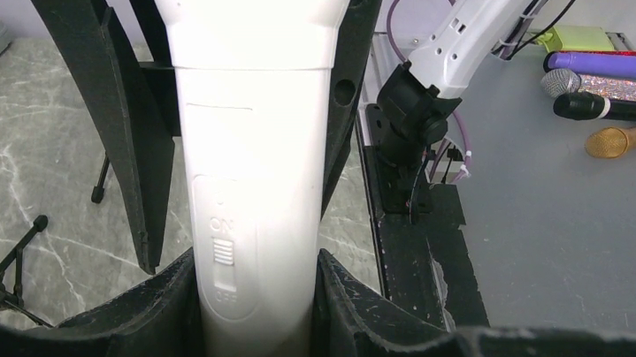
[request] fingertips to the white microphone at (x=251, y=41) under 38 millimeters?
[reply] no
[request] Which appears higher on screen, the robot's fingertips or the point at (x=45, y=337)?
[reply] the robot's fingertips
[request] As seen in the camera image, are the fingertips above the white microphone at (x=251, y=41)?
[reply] no
